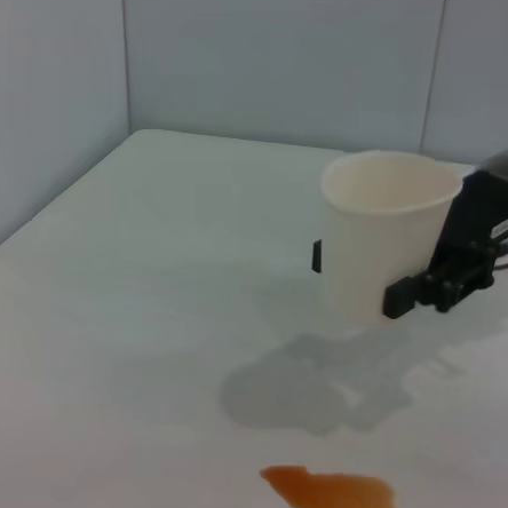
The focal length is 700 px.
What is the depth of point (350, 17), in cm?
81.8
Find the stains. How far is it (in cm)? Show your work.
Pixel: (330, 491)
Edge pixels: (274, 489), (391, 489)
Size in the image = 391 - 274 = 117 px
Real size ~ 6.9 cm
Depth = focal length * real size / size in the image = 700 * 6.9 / 117 = 41.3 cm
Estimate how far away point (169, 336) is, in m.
0.538
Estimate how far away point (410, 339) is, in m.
0.544
